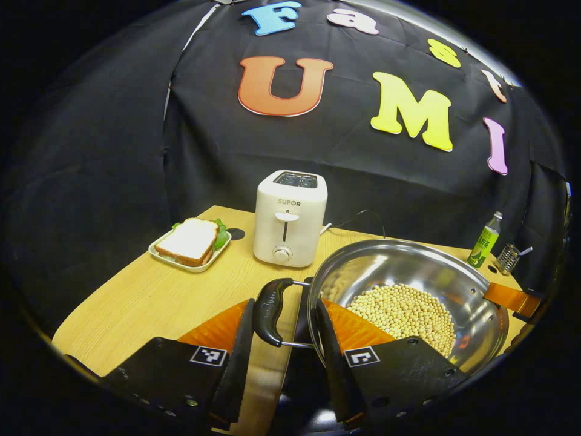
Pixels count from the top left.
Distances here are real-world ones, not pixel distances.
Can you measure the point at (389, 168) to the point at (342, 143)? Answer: The real-world distance between the point at (389, 168) and the point at (342, 143) is approximately 7.2in.
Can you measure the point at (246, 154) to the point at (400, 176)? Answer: The real-world distance between the point at (246, 154) and the point at (400, 176) is approximately 20.4in.
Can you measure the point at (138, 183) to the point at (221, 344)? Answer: The real-world distance between the point at (138, 183) and the point at (221, 344) is approximately 25.1in.
